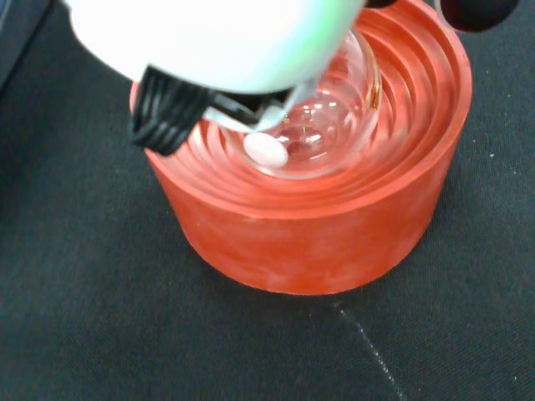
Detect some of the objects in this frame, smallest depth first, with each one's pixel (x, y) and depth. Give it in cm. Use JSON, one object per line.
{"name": "red round flask stand", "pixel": [343, 230], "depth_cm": 12.7}
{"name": "clear glass flask", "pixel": [323, 134], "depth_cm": 14.1}

